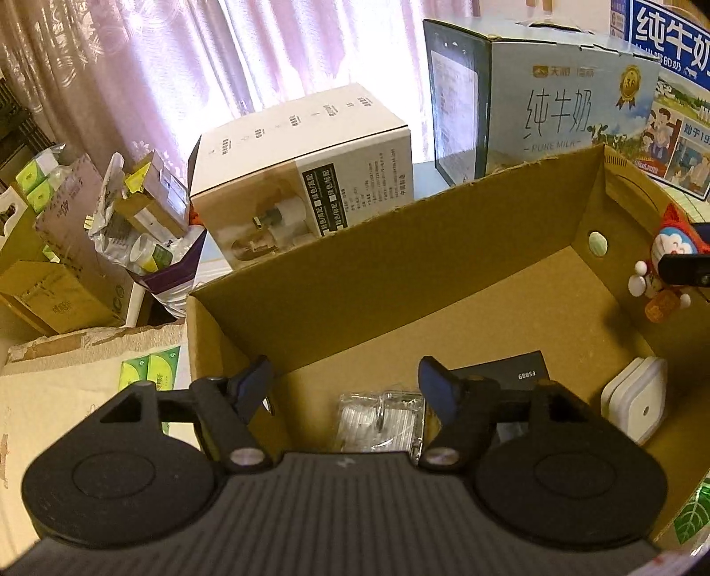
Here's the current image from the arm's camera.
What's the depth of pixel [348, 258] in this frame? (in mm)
191 mm
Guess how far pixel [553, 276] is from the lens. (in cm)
27.4 cm
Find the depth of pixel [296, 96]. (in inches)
40.9 in
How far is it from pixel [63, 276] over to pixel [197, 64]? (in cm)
82.7 cm
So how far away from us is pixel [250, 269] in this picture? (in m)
0.171 m
